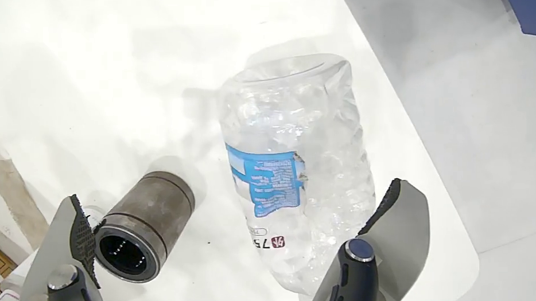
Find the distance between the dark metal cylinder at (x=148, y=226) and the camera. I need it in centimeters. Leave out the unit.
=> 17.8
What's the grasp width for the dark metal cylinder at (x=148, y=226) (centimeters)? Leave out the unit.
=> 4.8
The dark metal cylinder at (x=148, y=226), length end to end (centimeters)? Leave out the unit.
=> 8.2
